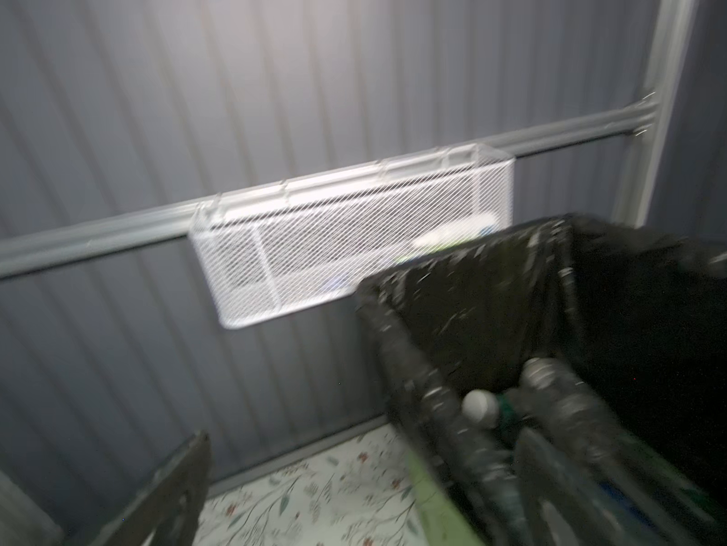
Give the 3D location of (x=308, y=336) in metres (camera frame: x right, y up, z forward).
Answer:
(-0.097, -0.104, 0.535)

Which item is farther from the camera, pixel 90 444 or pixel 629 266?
pixel 90 444

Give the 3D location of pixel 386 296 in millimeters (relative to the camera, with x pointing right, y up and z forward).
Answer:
(25, -24, 333)

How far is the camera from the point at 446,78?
445mm

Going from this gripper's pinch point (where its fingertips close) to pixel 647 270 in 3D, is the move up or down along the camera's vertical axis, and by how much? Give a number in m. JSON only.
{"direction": "up", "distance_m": 0.053}

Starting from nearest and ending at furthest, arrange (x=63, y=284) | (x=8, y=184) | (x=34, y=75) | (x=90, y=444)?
1. (x=34, y=75)
2. (x=8, y=184)
3. (x=63, y=284)
4. (x=90, y=444)

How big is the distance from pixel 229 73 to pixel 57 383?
0.469 meters

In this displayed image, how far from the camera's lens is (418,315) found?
1.184 feet

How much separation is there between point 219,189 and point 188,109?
91 mm

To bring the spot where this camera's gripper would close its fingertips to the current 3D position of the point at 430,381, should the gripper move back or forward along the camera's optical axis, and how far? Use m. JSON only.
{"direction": "forward", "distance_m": 0.104}

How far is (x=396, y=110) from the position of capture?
0.441 metres

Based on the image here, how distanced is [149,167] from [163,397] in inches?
13.28

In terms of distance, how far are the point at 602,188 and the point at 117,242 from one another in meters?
0.828

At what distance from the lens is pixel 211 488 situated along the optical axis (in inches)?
22.06

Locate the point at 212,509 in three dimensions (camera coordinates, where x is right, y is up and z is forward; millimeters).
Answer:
(-261, -380, 525)

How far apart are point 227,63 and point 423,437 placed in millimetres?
417

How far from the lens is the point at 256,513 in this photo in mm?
509

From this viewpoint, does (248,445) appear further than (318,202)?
Yes

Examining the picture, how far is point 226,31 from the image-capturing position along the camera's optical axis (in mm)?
348

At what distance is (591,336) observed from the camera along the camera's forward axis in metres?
0.394

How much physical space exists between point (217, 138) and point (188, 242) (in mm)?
137

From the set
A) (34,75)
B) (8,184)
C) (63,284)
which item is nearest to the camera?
(34,75)

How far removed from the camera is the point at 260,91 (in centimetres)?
38.1

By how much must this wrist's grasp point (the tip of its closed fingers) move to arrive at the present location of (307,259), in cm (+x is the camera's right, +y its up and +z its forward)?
(-6.4, 6.5, 26.3)

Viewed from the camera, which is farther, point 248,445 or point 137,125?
point 248,445

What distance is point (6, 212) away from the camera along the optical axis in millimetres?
351

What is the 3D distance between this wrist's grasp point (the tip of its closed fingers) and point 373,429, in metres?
0.577
